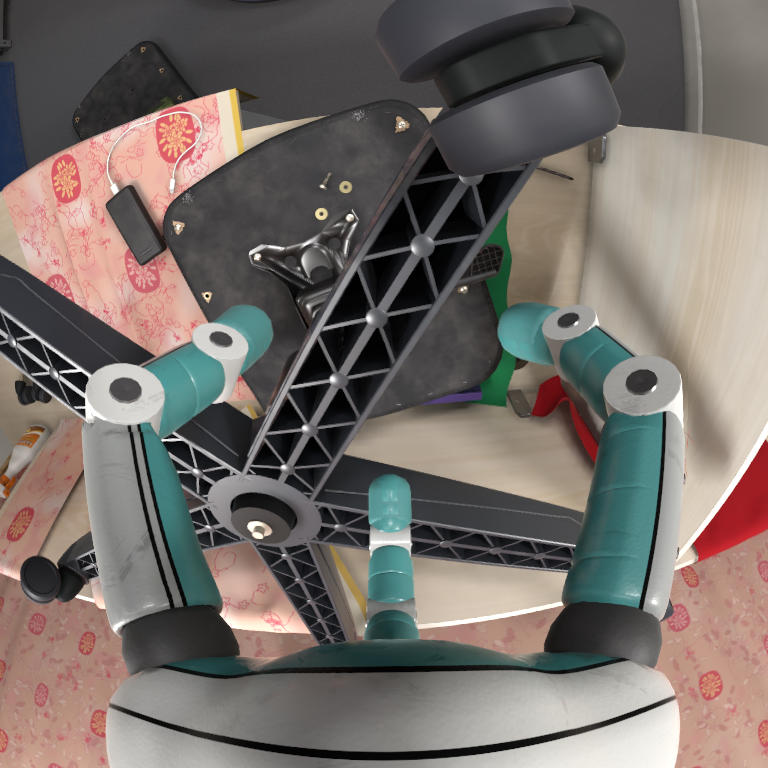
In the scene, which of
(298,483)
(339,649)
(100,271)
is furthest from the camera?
(100,271)

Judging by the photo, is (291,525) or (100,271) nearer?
(291,525)

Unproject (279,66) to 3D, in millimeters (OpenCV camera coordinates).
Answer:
(-350, -1064, 959)

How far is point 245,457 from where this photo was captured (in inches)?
9.86

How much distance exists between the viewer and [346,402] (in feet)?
0.74

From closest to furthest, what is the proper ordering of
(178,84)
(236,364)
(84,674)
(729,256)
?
(236,364) → (729,256) → (84,674) → (178,84)

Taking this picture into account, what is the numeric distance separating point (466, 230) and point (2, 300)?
0.27 metres

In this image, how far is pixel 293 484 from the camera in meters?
0.25

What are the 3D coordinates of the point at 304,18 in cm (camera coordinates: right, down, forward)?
(-26.4, -121.2, 85.9)

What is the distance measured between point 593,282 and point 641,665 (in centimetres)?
72.9

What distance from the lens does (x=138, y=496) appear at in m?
0.05

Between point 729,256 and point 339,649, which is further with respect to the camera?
point 729,256

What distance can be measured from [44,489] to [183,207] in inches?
28.59

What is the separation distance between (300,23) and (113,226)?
97.5 cm

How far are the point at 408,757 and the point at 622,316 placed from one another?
0.67 metres

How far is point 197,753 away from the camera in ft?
0.07

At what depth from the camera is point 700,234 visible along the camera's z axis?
1.096 feet

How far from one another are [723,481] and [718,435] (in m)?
0.06

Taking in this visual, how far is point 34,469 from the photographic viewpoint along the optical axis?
691mm

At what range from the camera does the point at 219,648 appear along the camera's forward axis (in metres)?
0.04

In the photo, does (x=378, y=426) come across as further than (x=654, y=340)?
Yes

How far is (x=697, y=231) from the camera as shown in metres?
0.34

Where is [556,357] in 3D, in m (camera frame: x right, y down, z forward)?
(0.047, -0.007, 0.099)
